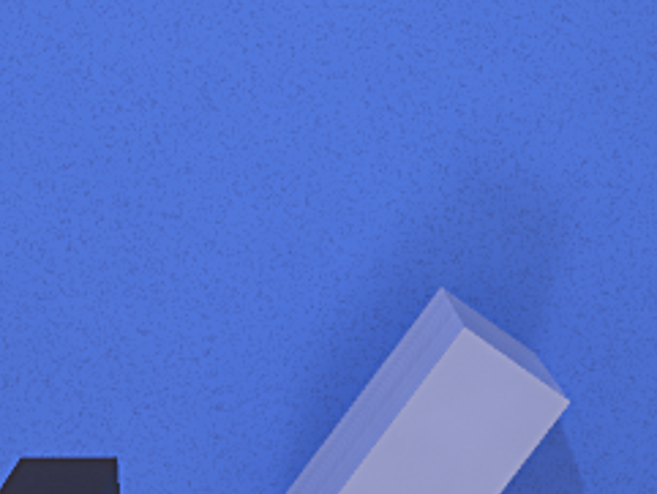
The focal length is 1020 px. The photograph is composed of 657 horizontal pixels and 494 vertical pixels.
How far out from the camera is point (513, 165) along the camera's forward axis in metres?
0.374

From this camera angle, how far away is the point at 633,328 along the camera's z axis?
390mm

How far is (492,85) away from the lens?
36.7 centimetres

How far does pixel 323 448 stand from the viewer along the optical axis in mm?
391

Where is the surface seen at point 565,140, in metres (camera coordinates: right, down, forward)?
(0.087, -0.039, 0.372)

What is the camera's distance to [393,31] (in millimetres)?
361

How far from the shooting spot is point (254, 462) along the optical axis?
0.395m

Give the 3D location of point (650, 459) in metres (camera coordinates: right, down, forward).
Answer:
(0.125, 0.082, 0.402)

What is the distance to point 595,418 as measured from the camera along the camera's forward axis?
15.65 inches

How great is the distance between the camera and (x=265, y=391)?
0.389 metres

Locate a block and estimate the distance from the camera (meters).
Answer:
(415, 462), 0.345 meters
